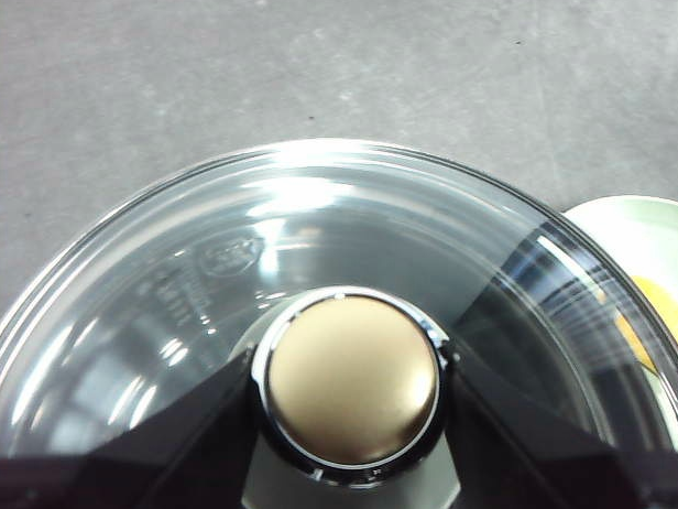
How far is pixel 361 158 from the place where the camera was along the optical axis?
0.677 feet

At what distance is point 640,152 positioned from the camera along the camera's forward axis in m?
0.435

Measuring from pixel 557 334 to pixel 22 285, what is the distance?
0.336 m

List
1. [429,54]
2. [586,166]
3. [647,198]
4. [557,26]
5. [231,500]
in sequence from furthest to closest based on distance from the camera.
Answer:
[557,26] > [429,54] > [586,166] > [647,198] > [231,500]

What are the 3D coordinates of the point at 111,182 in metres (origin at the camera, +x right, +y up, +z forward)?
(-0.175, 0.056, 0.391)

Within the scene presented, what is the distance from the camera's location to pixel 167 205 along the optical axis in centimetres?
19.8

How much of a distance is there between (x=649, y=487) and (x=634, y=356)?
131 millimetres

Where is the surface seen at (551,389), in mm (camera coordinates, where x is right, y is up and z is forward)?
(80, -51, 188)

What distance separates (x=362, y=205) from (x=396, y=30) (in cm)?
36.6

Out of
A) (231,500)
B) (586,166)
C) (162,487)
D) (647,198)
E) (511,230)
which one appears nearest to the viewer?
(162,487)

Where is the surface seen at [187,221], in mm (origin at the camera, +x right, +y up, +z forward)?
(-60, 13, 200)

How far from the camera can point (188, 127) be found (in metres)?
0.423

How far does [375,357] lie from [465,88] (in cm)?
40.2

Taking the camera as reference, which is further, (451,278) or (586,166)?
(586,166)

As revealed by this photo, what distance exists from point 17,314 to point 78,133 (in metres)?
0.283

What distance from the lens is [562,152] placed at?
429 millimetres

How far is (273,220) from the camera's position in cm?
20.6

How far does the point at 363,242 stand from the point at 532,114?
12.60 inches

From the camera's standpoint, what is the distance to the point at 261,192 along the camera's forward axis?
0.204 m

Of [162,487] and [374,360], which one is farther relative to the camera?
[374,360]

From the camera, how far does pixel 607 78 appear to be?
0.483m

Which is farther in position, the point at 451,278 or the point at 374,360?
the point at 451,278

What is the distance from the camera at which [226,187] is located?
20.2 cm
